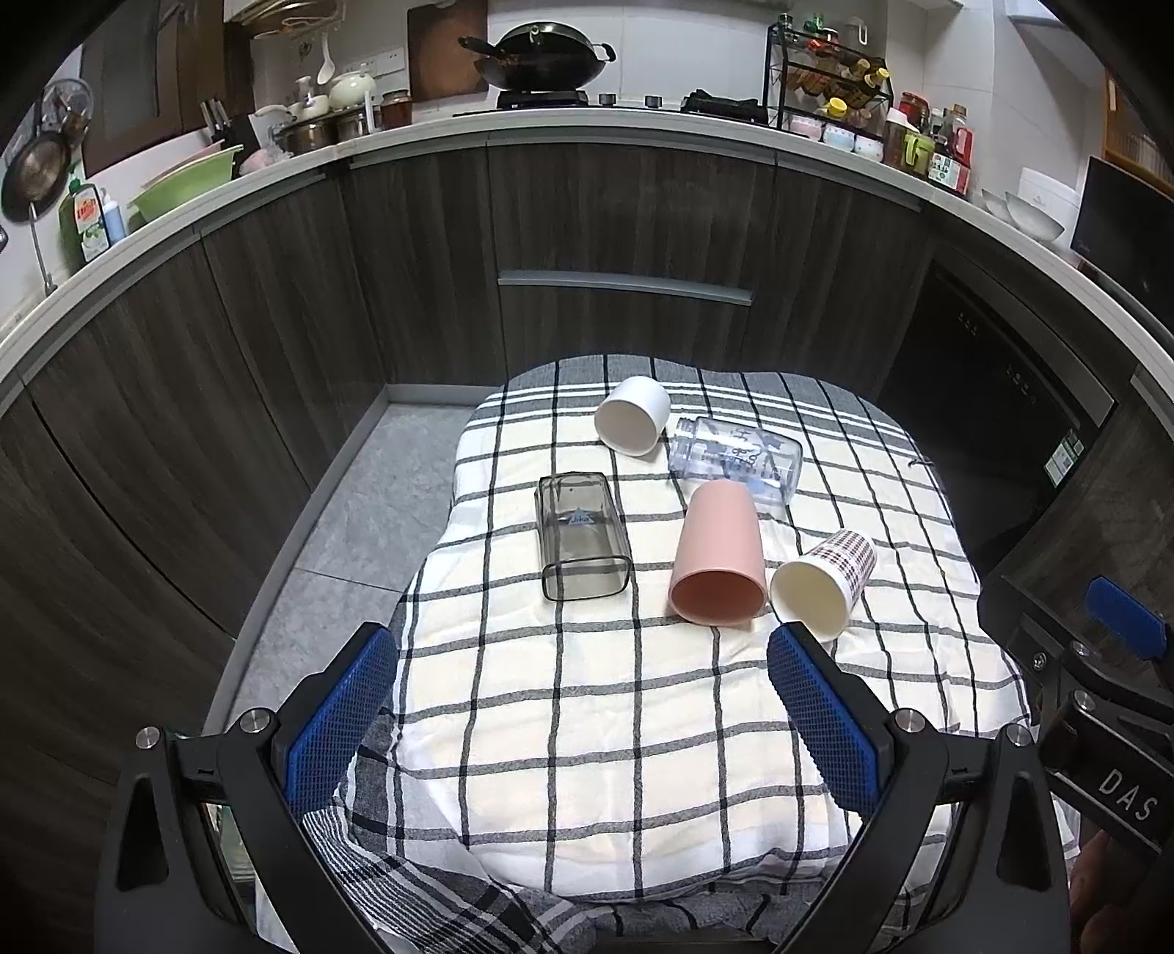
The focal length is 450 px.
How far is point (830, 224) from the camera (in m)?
0.730
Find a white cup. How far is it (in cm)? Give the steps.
Position in the image: (632, 414)
Endpoints: (614, 450), (652, 379)
Span in pixels = √((652 − 614)² + (450 − 379)²) = 81 px
Actual span ≈ 8.4 cm
Depth = focal length × actual span ÷ span in pixels = 450 × 8.4 ÷ 81 = 46.7 cm
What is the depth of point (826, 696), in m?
0.076
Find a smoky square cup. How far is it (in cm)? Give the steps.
Position in the image: (582, 535)
Endpoints: (539, 540), (625, 530)
Span in pixels = √((625 − 539)² + (540 − 530)²) = 87 px
Actual span ≈ 7.7 cm
Depth = focal length × actual span ÷ span in pixels = 450 × 7.7 ÷ 87 = 39.8 cm
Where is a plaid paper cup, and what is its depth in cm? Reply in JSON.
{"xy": [825, 579], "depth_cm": 29.5}
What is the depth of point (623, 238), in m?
0.864
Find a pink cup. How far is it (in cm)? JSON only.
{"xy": [715, 553], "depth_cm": 31.1}
